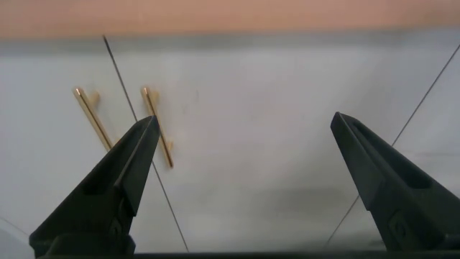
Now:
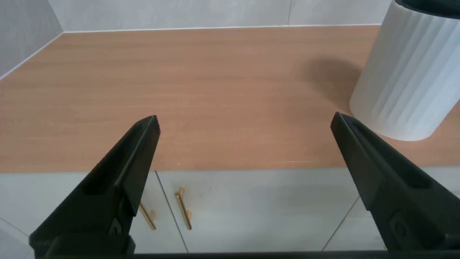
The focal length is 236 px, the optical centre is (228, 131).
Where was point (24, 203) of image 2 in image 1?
out of view
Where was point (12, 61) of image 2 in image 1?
out of view
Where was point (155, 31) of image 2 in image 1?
out of view
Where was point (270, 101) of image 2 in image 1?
out of view
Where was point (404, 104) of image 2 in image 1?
out of view
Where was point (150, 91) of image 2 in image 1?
out of view
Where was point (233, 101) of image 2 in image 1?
out of view
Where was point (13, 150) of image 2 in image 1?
out of view
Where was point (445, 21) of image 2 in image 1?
out of view
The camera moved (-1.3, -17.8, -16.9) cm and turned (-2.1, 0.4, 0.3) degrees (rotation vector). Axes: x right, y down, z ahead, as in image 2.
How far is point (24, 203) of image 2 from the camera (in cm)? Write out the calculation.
Same point in image 1: out of view, so can't triangulate
Depth ≈ 46.1 cm
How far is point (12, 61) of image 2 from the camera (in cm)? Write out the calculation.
Same point in image 1: out of view, so can't triangulate
Depth ≈ 64.9 cm
